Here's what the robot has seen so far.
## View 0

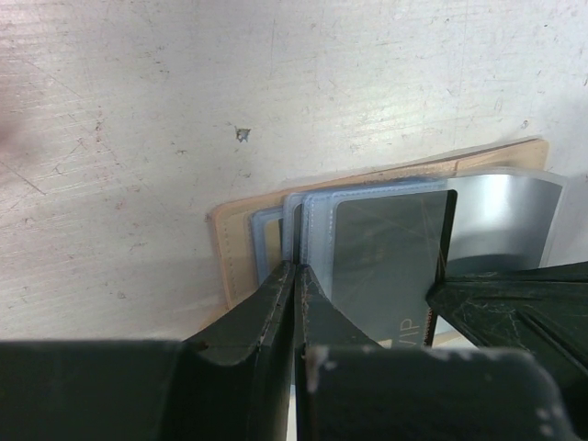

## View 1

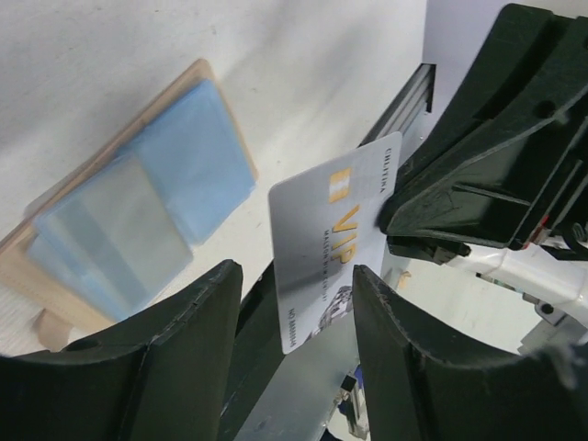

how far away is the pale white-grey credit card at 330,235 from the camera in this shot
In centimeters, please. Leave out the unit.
13.3
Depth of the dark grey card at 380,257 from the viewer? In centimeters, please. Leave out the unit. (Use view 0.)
16.8
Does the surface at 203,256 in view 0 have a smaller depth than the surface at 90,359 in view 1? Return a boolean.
False
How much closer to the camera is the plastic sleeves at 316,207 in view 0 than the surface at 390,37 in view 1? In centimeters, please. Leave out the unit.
32.5
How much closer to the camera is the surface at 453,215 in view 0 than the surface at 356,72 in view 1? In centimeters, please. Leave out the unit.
25.2
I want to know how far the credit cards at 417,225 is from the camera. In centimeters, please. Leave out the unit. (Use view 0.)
16.9
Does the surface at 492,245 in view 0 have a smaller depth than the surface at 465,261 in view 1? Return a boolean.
True
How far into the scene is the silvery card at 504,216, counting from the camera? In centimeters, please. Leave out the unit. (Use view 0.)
19.4
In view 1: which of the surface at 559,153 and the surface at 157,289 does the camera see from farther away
surface at 157,289
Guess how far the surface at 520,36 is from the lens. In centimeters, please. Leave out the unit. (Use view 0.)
15.6
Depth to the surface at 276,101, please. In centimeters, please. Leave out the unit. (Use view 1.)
32.2
